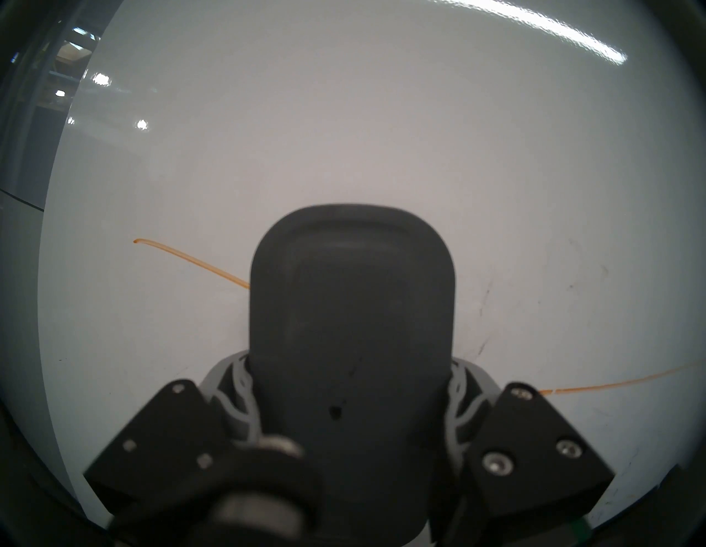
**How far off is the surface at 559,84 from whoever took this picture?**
188 millimetres

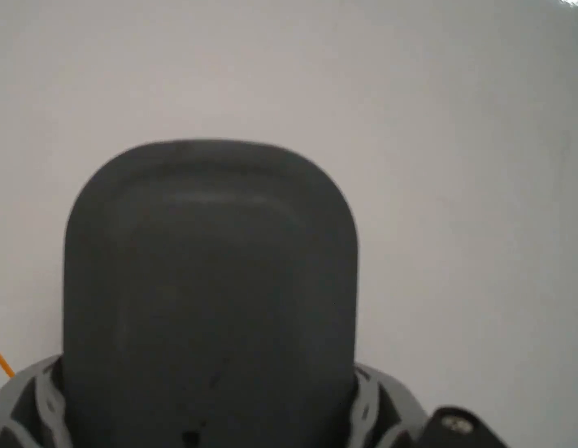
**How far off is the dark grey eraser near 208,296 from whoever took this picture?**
89 millimetres

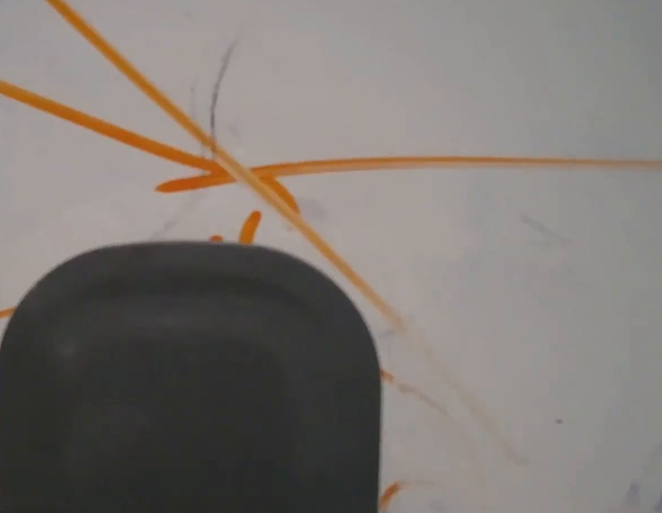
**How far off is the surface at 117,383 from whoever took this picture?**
86 millimetres

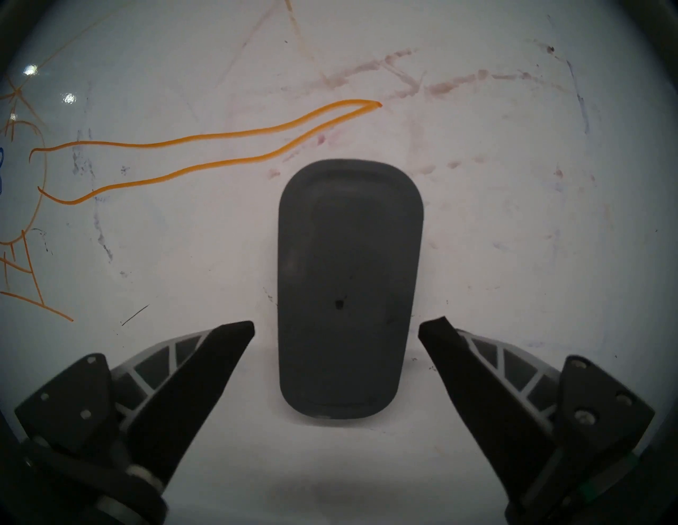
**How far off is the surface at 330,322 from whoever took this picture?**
109 millimetres

